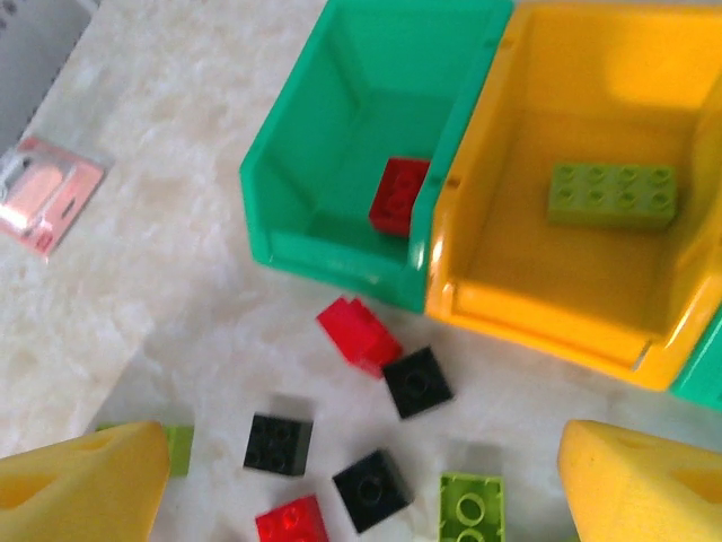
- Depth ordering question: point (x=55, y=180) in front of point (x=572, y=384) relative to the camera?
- no
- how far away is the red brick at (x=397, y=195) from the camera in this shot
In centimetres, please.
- 28.6 centimeters
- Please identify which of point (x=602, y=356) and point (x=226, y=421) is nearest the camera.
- point (x=602, y=356)
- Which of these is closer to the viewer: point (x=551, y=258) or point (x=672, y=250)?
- point (x=672, y=250)
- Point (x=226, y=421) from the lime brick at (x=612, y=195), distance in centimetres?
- 27.5 centimeters
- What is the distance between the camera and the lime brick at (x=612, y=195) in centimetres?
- 24.9 centimeters
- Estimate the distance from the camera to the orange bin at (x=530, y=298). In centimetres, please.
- 21.9 centimeters
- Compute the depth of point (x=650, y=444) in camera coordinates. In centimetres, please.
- 7.8 centimeters
